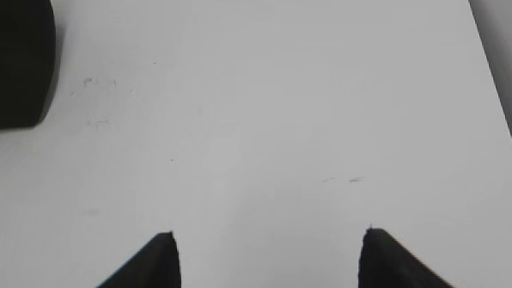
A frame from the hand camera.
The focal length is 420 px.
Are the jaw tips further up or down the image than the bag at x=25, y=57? down
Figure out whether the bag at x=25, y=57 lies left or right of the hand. left
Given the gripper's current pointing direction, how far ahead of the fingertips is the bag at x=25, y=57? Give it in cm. 27.1
